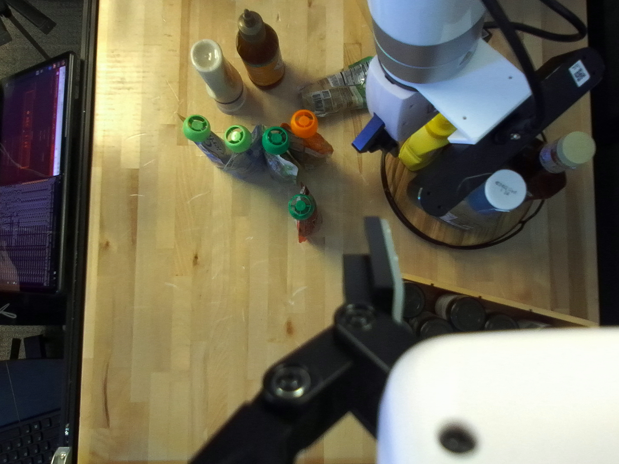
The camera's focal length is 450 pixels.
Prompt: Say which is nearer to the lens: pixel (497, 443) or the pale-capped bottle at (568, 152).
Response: Pixel (497, 443)

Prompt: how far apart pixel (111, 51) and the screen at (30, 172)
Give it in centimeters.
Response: 22.9 centimeters

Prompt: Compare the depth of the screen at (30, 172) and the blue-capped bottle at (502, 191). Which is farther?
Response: The screen

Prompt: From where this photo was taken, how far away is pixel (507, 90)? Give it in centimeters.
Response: 33.4 centimeters

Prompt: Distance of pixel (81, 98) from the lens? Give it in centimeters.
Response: 69.8 centimeters

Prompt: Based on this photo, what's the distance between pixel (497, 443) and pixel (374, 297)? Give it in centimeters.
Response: 5.6 centimeters

